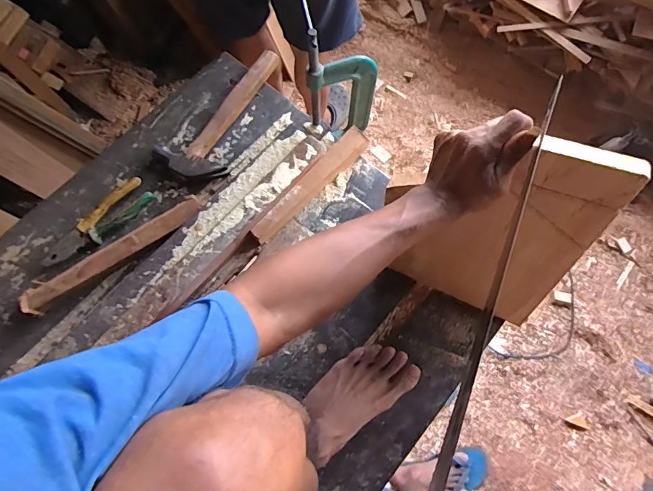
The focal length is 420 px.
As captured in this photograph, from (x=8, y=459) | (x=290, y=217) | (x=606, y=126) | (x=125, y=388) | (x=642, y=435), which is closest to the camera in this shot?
(x=8, y=459)

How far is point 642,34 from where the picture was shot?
131.3cm

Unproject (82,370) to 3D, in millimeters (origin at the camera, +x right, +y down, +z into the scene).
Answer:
(-138, 70, 246)

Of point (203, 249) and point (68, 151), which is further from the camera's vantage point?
point (68, 151)

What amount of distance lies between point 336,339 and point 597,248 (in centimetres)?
114.8

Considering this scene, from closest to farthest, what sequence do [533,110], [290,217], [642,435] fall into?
[290,217]
[642,435]
[533,110]

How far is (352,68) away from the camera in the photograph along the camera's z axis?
0.640 m

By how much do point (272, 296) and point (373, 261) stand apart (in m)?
0.104

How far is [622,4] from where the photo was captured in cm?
136.9

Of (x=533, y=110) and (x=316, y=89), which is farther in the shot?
(x=533, y=110)

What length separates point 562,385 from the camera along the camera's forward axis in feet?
4.130

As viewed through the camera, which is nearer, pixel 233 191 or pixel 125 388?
pixel 125 388

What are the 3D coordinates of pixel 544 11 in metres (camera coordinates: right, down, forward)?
(0.758, -0.815, 1.410)

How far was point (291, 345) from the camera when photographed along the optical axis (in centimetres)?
66.6

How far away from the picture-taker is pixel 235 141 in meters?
0.768

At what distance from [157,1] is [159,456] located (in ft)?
5.454

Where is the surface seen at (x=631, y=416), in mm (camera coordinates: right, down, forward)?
(900, 503, 1234)

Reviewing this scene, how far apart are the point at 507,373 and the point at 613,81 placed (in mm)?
1086

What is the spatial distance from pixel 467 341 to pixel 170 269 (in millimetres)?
472

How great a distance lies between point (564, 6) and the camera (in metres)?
1.368

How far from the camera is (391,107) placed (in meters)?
1.598

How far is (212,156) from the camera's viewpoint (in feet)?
2.489

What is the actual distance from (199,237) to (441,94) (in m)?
1.329
